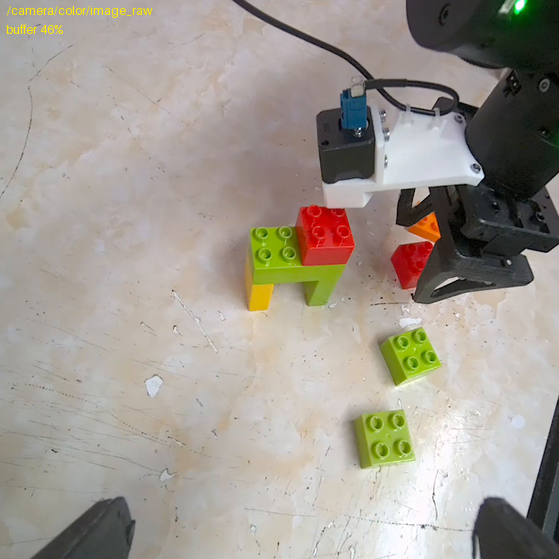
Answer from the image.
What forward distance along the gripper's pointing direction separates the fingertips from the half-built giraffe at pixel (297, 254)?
180 mm.
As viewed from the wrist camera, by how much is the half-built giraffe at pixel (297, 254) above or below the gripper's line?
Up: 5 mm.
